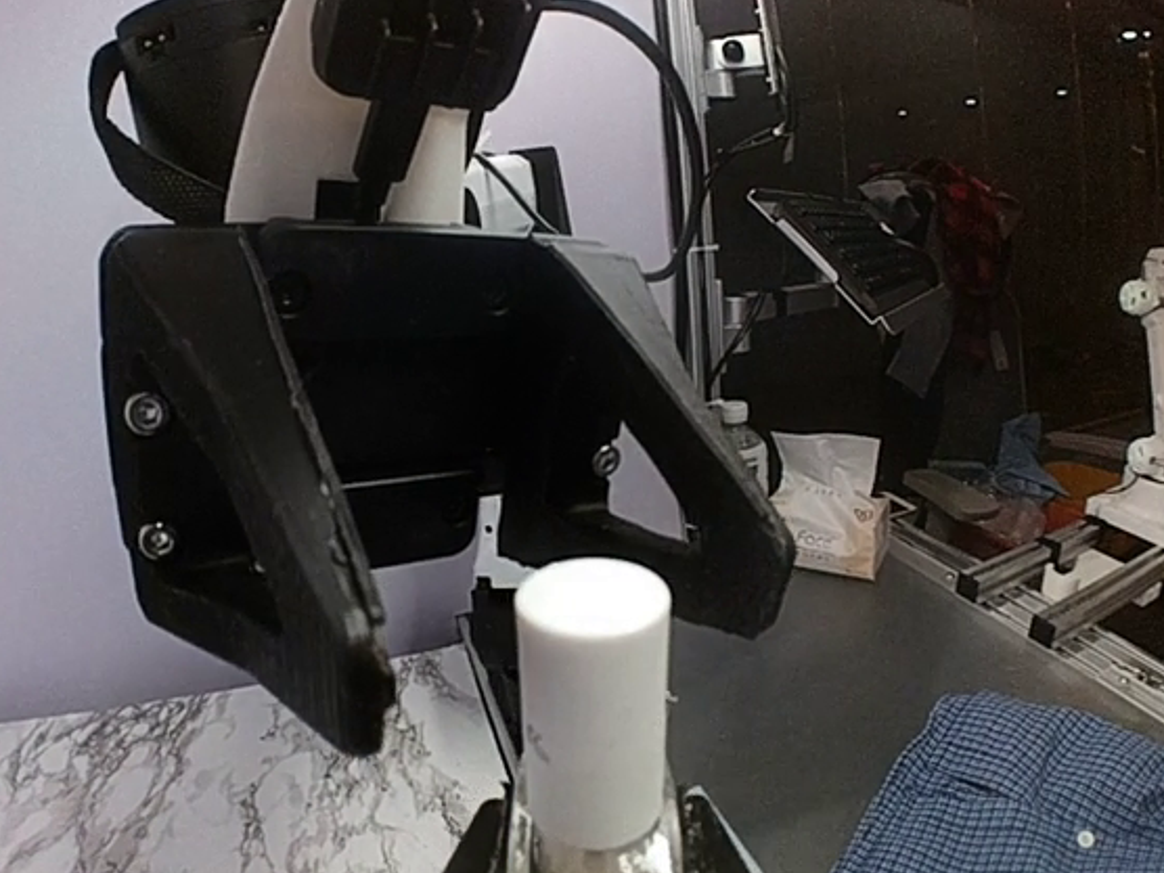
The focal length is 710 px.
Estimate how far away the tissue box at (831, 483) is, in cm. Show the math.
Real size: about 15.2 cm
Opposite edges: (829, 571), (833, 435)
Apparent size = sqrt((833 - 829)^2 + (571 - 435)^2) = 136 px
Depth = focal length * real size / apparent size = 710 * 15.2 / 136 = 79.4 cm
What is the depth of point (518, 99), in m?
0.624
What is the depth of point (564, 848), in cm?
7.4
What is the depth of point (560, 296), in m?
0.128
